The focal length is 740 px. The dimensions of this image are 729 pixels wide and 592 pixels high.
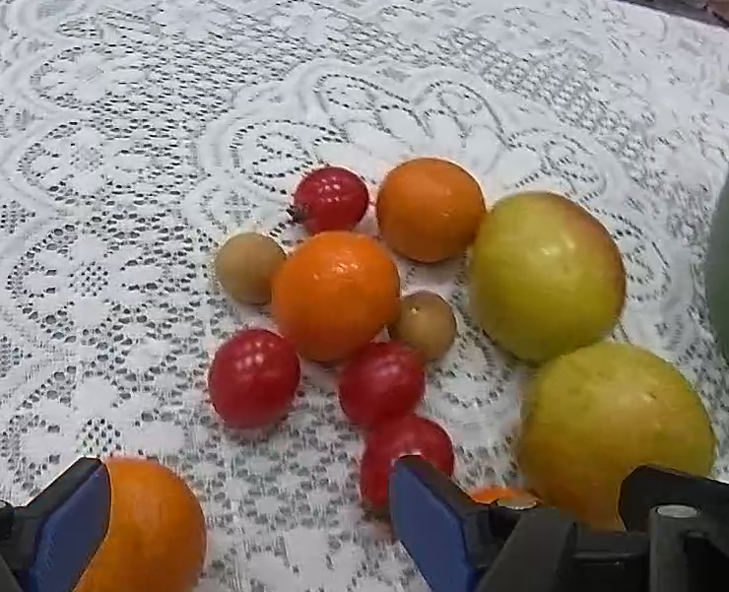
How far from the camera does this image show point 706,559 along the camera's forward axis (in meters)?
0.09

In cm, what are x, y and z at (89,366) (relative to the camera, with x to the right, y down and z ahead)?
(-9.6, 2.5, 24.4)

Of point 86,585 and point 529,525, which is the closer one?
point 529,525

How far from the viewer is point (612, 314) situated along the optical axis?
0.27 meters

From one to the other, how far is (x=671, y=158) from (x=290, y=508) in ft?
1.18

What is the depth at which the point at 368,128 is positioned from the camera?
15.09 inches

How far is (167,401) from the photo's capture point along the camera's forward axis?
0.801ft

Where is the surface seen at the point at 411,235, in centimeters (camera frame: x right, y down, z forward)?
(1.9, -2.5, 30.3)

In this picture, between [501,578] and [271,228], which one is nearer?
[501,578]

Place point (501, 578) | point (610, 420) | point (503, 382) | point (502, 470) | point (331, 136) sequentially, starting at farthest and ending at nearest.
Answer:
point (331, 136), point (503, 382), point (502, 470), point (610, 420), point (501, 578)

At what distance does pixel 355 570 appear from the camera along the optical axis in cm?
22.1

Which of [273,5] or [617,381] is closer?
[617,381]

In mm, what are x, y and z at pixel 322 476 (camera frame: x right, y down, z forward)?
(-13, 60, 241)

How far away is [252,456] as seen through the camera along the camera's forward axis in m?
0.24

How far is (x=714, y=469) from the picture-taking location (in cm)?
28.7

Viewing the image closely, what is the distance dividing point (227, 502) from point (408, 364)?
0.08 meters

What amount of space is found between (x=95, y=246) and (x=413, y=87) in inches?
8.84

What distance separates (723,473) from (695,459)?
0.09m

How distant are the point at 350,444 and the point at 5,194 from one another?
0.591ft

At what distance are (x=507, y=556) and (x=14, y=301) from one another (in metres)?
0.22

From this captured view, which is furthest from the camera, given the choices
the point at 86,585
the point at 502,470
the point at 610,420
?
the point at 502,470

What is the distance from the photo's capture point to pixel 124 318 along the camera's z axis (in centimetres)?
26.2

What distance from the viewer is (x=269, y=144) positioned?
354mm
